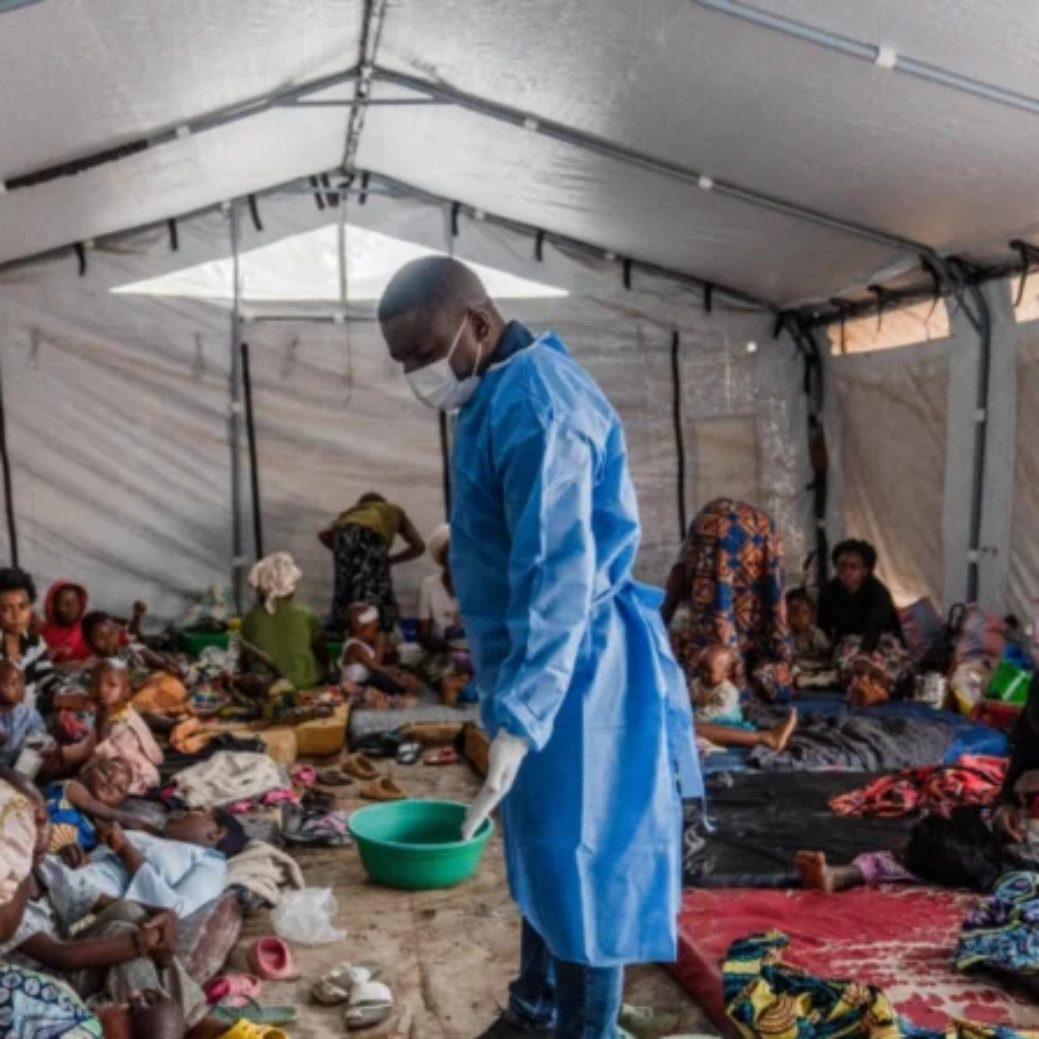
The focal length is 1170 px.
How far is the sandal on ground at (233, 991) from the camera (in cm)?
296.7
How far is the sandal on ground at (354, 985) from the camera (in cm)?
300.4
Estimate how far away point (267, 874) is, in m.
3.605
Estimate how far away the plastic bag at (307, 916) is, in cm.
335.2
